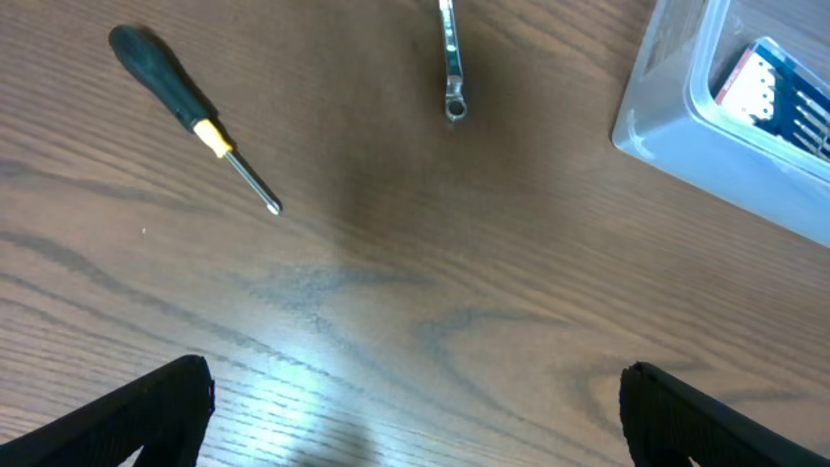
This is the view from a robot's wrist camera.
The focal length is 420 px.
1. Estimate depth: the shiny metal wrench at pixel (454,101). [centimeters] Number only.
29.2
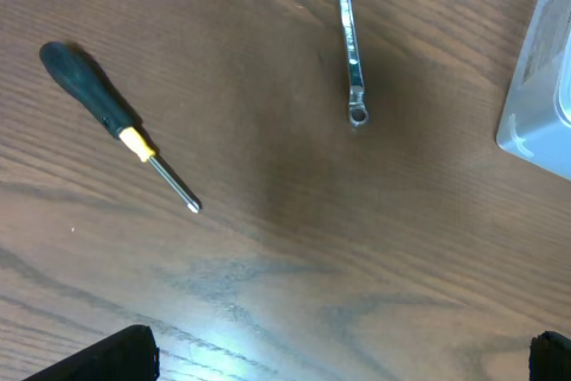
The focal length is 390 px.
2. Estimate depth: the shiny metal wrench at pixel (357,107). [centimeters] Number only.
29.8
